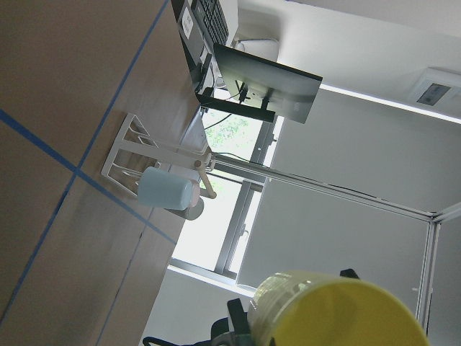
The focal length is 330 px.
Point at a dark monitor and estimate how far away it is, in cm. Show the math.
Pixel: (271, 86)
Edges: (220, 70), (313, 100)
Size in the image = sqrt((313 - 220)^2 + (100 - 70)^2) = 98 px
Actual size: about 31.0 cm
Distance from the camera = focal length * actual size / size in the image = 330 * 31.0 / 98 = 104.4 cm
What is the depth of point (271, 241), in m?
2.529
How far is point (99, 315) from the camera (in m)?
0.794
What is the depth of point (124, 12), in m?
0.549
